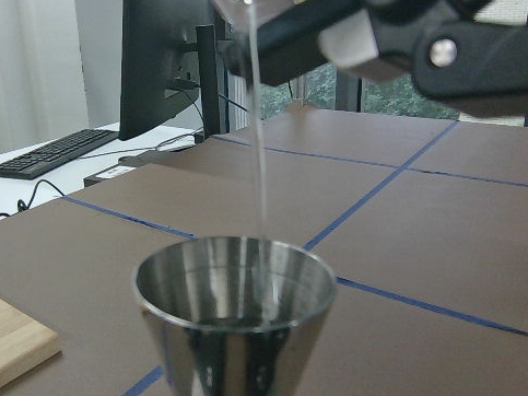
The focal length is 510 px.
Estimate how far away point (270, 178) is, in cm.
83.8
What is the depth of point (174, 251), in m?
0.142
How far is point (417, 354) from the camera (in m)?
0.408
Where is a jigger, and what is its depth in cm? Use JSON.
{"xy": [235, 306], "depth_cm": 14.9}
